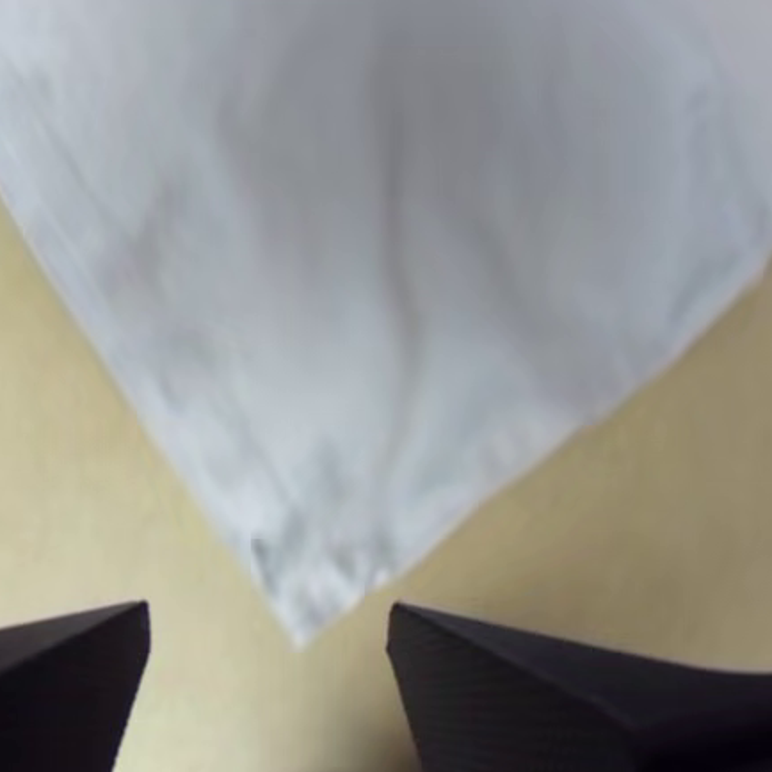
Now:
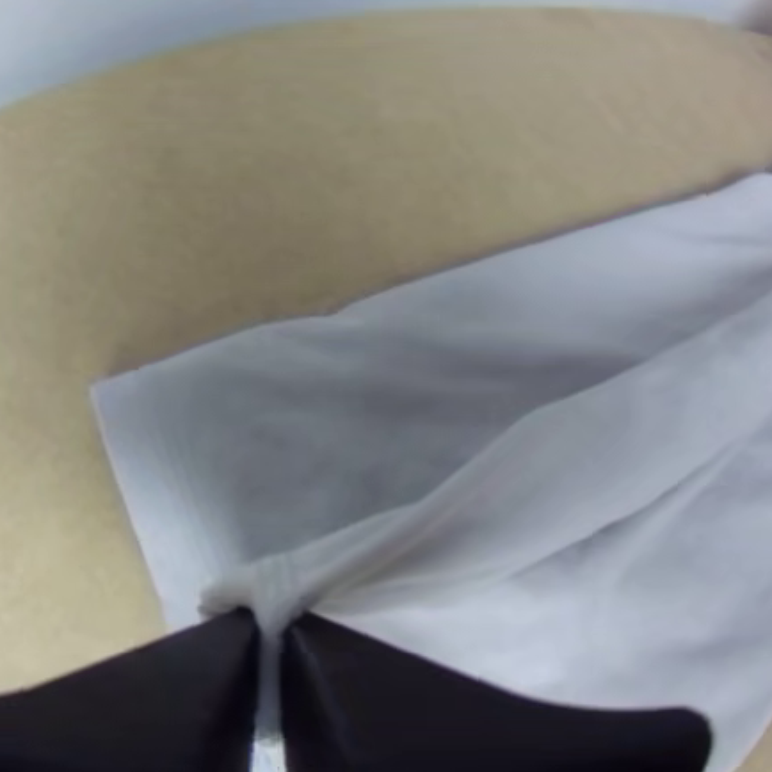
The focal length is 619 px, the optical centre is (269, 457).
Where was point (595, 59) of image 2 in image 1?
out of view
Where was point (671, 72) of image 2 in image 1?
out of view
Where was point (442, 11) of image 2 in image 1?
out of view
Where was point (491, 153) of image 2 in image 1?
out of view
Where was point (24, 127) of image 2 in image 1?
out of view
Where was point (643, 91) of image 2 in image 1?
out of view
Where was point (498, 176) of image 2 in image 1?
out of view
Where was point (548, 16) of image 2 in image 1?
out of view
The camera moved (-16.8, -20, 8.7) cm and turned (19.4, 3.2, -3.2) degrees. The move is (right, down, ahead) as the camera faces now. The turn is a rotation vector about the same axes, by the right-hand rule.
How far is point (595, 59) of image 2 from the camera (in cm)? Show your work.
Same point in image 1: out of view, so can't triangulate
Estimated depth ≈ 26.5 cm
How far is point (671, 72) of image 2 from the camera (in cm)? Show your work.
Same point in image 1: out of view, so can't triangulate
Estimated depth ≈ 27.8 cm
